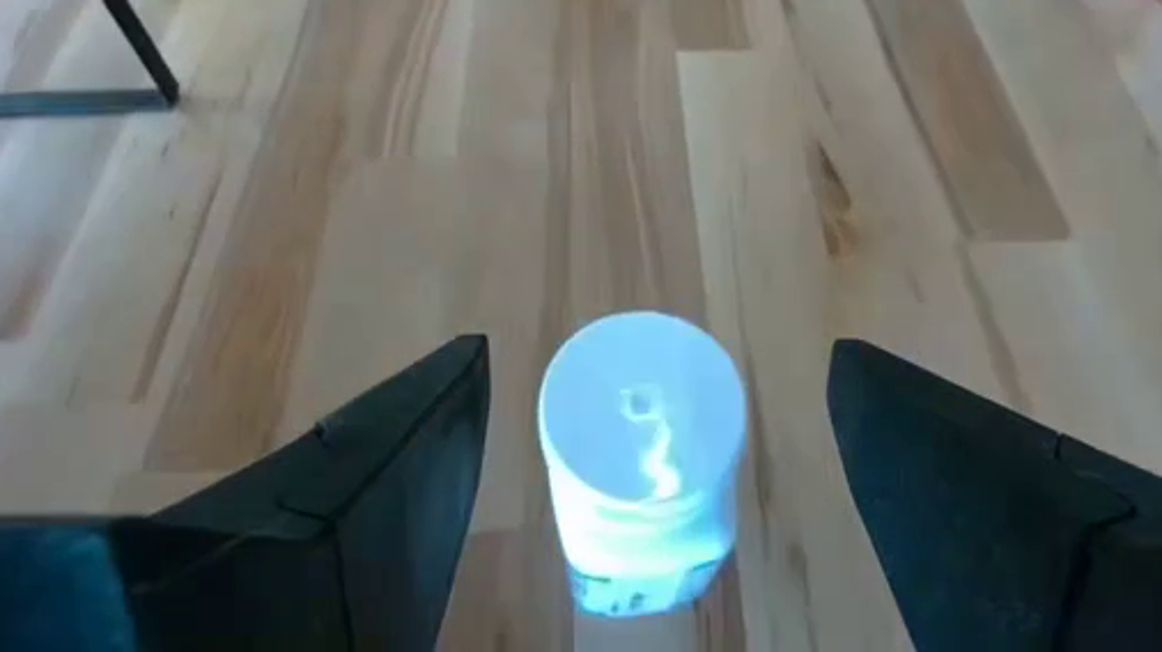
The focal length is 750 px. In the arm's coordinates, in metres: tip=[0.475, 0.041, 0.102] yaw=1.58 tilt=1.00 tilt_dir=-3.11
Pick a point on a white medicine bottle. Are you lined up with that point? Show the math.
White medicine bottle: at (639, 458)
Spot straight below the gripper: (668, 451)
Error right in the image ≈ -0.005 m
Error up in the image ≈ -0.001 m
Image right, in the arm's axes = (cos(yaw), sin(yaw)) = (cos(1.58), sin(1.58)) = (-0.009, 1.000)
Image up, in the arm's axes = (-sin(yaw), cos(yaw)) = (-1.000, -0.009)
Move = error right × image right + error up × image up = -0.005 × (-0.009, 1.000) + (-0.001) × (-1.000, -0.009) = (0.001, -0.005) m
Target = tip + move = (0.475, 0.041) + (0.001, -0.005) = (0.476, 0.036) m
Length of the move = √(0.001² + (-0.005)²) = 0.005 m
Lined up (within 0.02 m)? 0.005 < 0.02, so yes
